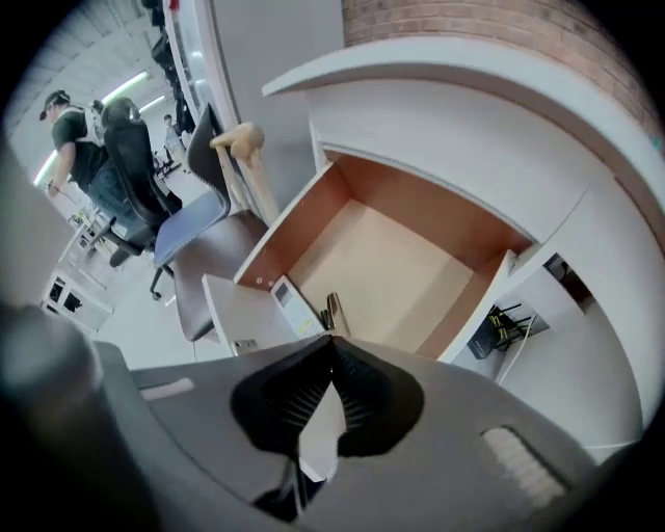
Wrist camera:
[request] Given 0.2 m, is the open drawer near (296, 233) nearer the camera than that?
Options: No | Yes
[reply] No
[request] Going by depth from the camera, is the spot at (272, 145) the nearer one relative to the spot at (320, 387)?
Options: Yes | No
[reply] No
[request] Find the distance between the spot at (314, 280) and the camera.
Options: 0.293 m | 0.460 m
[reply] 0.293 m
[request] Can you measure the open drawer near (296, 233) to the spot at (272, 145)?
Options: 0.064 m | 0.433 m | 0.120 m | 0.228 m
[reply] 0.433 m
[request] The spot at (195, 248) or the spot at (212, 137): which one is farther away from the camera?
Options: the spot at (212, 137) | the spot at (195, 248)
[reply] the spot at (195, 248)
